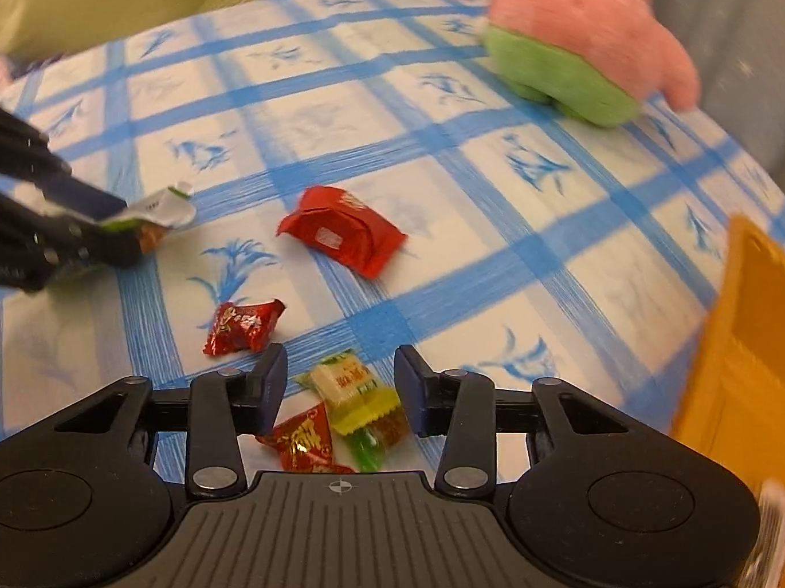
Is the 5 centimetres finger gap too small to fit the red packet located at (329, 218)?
no
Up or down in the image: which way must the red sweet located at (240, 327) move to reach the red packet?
up
